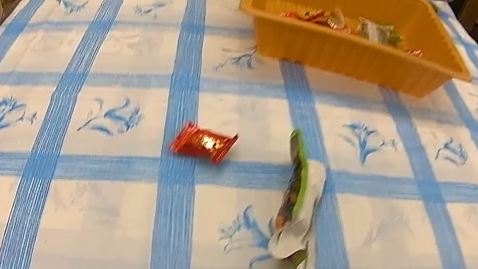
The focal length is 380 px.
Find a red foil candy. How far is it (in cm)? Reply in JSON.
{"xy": [199, 142], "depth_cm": 30.4}
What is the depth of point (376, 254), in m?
0.287
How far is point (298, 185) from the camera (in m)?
0.278
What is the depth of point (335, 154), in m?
0.343
